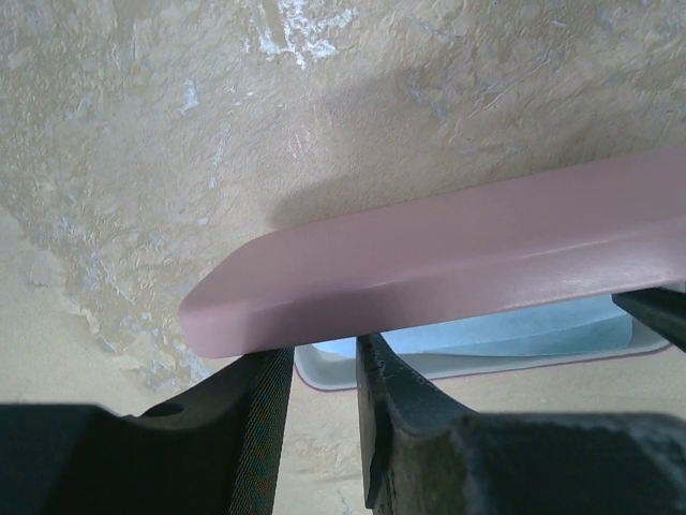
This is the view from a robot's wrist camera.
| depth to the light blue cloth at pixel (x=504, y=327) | 18.0 cm |
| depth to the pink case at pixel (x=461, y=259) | 9.7 cm |
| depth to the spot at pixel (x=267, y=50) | 15.2 cm |
